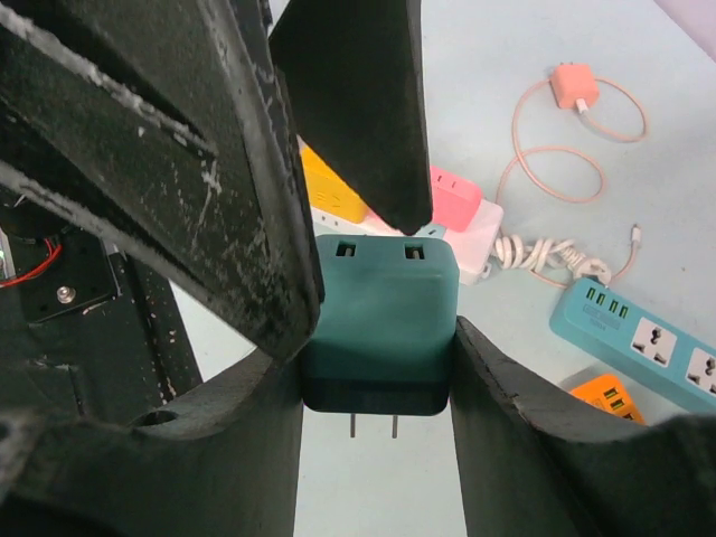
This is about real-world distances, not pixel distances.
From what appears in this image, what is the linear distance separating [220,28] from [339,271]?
67 mm

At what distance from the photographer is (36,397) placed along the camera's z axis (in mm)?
377

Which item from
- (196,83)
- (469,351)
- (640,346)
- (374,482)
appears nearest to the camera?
(196,83)

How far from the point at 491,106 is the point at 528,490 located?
53.4cm

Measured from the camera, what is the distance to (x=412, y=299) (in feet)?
0.389

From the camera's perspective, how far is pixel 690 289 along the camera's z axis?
45.2cm

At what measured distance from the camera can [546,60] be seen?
0.574m

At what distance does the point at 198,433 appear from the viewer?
2.41 inches

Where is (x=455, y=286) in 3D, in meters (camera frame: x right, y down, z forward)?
(0.025, 0.005, 0.122)

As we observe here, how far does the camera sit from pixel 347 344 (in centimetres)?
12.2

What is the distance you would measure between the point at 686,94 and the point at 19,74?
689mm

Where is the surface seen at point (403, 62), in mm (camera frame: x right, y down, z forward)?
(13, -59, 137)

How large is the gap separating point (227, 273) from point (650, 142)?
1.929 feet

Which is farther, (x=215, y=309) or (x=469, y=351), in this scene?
(x=469, y=351)

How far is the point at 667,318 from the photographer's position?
43.7 centimetres

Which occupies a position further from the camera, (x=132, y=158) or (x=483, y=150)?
(x=483, y=150)

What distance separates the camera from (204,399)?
0.084 metres

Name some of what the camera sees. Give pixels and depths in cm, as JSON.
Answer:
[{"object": "pink charger", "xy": [572, 85], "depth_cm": 52.5}, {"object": "teal power strip", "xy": [649, 345], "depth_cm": 39.3}, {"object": "plug", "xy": [382, 319], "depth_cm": 12.0}]
